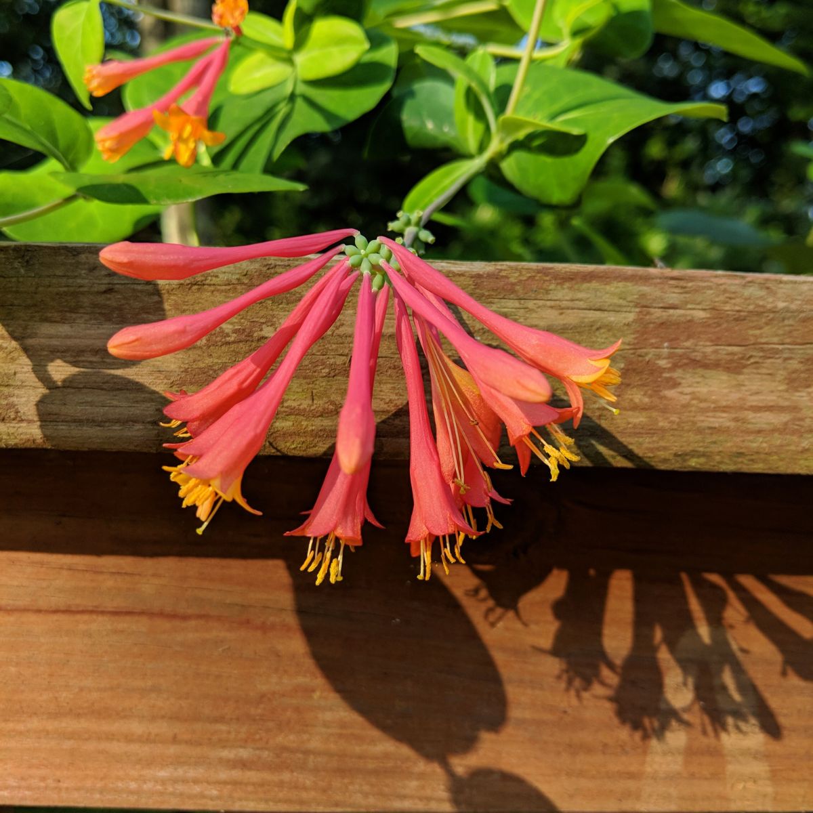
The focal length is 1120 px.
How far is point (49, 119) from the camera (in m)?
0.23
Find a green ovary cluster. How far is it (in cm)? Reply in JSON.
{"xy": [370, 259], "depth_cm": 18.6}
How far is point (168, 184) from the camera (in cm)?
20.7
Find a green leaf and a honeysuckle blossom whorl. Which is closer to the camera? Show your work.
Green leaf: pixel (170, 184), depth ≈ 20.7 cm
Honeysuckle blossom whorl: pixel (348, 475), depth ≈ 18.3 cm
Compare the depths: 18.3 < 20.7
Closer to the camera: honeysuckle blossom whorl
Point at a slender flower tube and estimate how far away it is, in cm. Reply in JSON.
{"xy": [341, 492], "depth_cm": 18.2}
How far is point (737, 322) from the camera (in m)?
0.21
